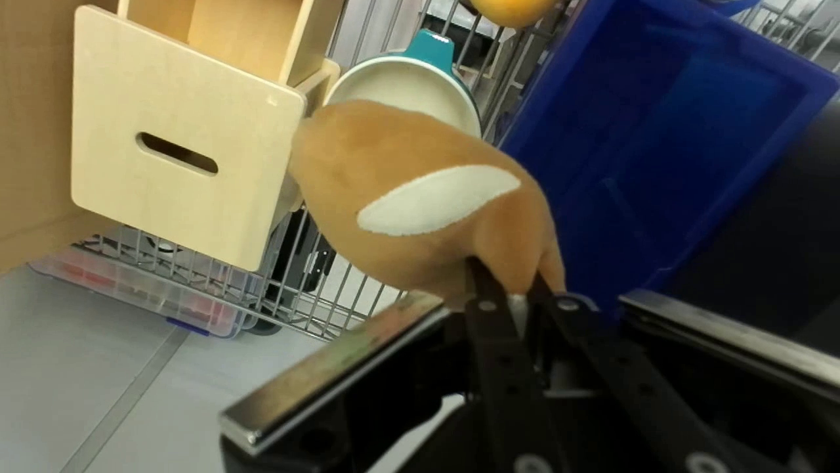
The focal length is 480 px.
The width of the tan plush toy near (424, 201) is 5.8 centimetres.
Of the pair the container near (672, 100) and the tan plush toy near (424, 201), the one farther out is the container.
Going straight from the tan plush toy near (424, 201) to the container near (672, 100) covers 30.9 centimetres.
